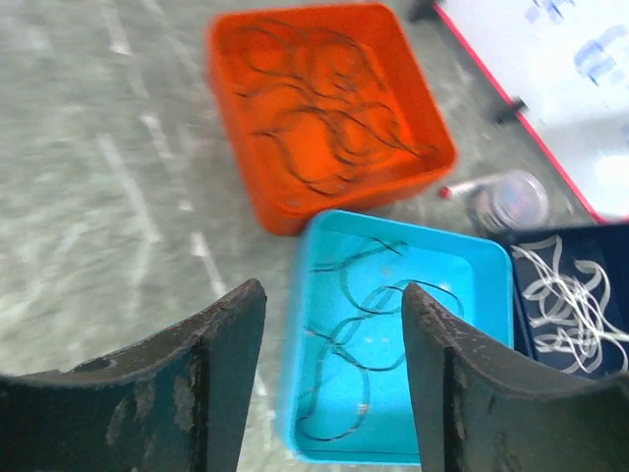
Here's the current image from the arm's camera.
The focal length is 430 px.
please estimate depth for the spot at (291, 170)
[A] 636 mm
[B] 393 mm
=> B
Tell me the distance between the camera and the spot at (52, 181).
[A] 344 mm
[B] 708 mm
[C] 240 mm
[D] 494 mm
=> A
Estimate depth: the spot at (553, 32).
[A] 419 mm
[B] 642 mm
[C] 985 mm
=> A
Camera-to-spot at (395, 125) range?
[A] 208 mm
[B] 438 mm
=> B
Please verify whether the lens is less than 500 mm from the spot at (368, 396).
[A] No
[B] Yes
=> B
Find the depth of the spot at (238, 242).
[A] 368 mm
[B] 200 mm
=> A
